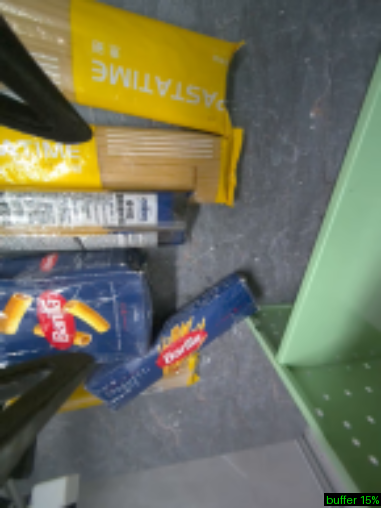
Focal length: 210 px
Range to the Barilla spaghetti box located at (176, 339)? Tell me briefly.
Maybe 324 millimeters.
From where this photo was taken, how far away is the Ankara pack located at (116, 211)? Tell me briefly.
Roughly 241 millimeters from the viewpoint.
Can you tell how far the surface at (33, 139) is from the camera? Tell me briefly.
215 millimeters.
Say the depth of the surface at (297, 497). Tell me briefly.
Around 590 millimeters.
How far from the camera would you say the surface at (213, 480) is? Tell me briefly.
I'd say 592 millimeters.
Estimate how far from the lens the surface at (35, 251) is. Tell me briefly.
Close to 275 millimeters.
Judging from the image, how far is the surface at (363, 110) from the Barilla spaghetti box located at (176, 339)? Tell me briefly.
Estimated: 329 millimeters.
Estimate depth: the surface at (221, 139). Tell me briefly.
Roughly 246 millimeters.
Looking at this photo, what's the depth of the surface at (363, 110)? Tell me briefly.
The surface at (363, 110) sits about 166 millimeters away.
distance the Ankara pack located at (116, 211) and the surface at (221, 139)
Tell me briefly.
142 millimeters
